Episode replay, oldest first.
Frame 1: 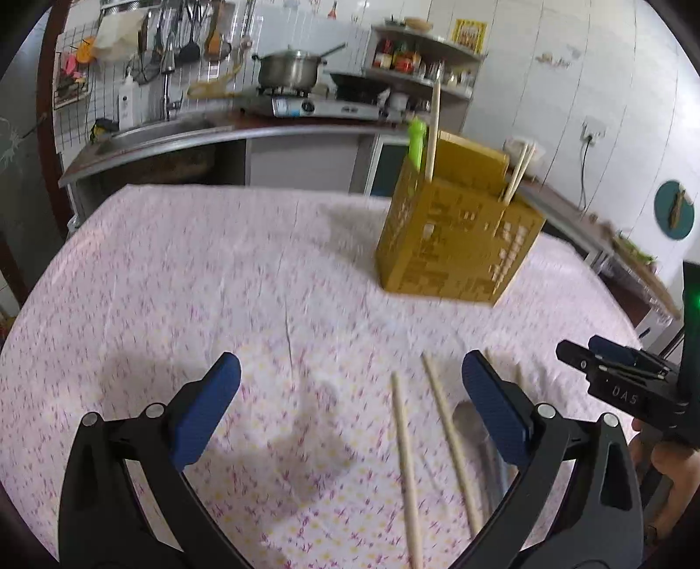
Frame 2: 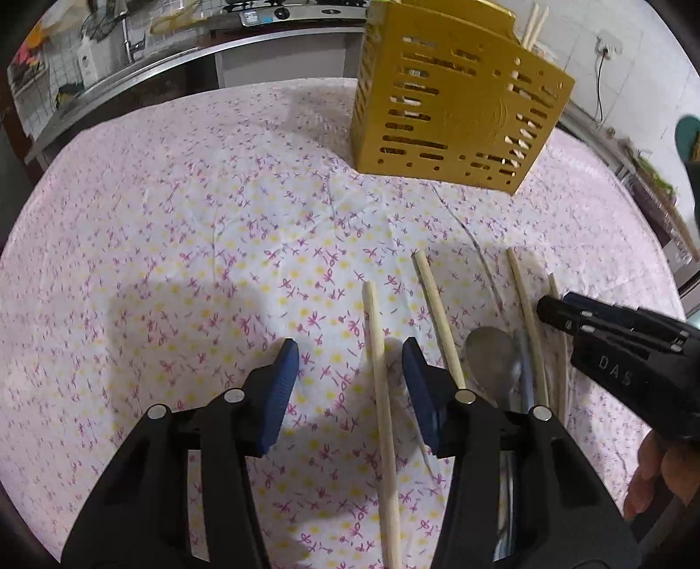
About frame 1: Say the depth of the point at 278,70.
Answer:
79.2 cm
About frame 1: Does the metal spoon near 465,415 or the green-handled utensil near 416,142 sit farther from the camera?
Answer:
the green-handled utensil
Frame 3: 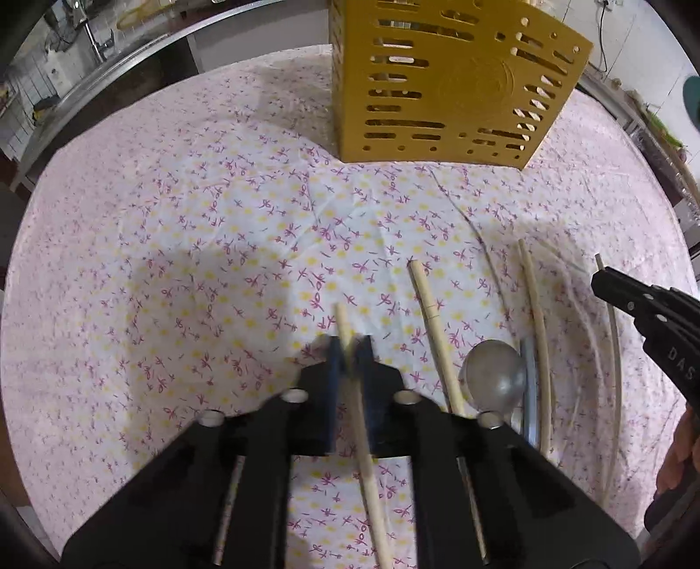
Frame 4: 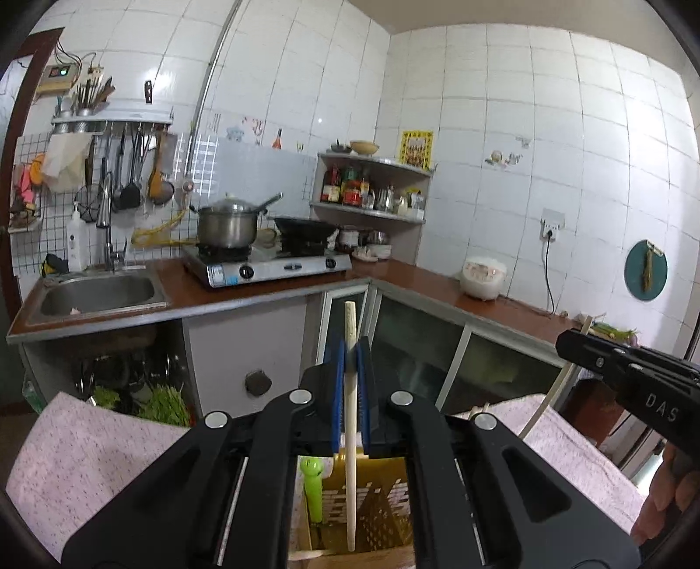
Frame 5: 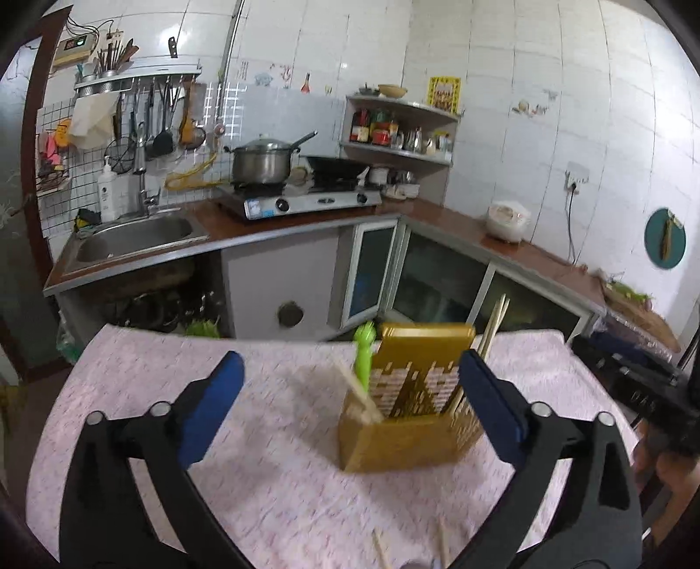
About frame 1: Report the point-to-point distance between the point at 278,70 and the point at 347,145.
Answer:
45.9 cm
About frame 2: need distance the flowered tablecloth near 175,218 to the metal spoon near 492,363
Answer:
21.3 cm
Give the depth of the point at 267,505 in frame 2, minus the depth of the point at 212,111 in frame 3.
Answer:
-9.8 cm
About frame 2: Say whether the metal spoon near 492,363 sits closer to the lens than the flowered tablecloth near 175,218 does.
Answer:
yes
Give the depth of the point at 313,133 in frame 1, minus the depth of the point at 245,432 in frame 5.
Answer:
66.6 cm
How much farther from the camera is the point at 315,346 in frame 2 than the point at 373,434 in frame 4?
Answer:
5.6 cm
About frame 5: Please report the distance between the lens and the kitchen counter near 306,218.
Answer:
103.2 cm
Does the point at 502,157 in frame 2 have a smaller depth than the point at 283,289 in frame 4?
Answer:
yes
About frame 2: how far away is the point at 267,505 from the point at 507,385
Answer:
13.4 cm
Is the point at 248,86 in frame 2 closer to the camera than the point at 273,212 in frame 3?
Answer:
no
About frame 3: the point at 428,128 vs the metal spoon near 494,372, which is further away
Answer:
the point at 428,128
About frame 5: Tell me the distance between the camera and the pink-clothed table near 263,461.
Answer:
25.1 cm
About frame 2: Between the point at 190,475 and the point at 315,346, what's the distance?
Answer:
9.1 cm
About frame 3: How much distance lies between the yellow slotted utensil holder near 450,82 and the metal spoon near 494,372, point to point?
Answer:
15.6 cm
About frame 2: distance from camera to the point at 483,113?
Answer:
14.6 cm
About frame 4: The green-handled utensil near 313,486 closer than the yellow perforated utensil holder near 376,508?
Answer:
yes
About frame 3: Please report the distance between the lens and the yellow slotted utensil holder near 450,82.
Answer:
11.0 cm
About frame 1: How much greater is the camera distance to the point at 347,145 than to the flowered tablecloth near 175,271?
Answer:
85.9 cm
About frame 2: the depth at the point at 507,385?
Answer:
12.1 cm
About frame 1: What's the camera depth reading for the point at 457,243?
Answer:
24.8 cm
